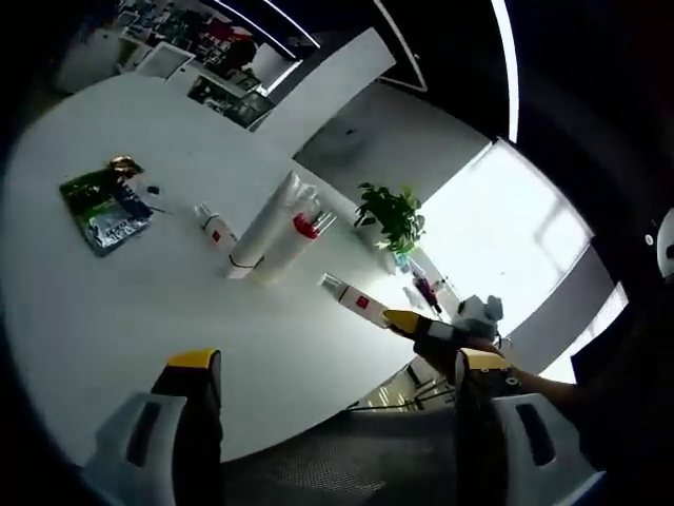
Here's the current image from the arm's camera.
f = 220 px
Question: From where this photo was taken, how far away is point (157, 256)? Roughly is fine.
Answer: 0.2 meters.

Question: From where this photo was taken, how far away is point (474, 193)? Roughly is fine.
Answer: 2.2 meters.

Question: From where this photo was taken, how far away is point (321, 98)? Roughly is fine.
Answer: 2.5 meters.

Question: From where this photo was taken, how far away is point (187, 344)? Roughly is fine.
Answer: 0.2 meters.

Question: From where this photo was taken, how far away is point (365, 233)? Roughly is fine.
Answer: 1.1 meters.

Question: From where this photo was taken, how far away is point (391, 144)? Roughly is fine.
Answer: 2.8 meters.

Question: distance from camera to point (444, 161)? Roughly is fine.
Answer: 2.4 meters.

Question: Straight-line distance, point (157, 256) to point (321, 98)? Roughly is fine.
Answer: 3.1 meters.

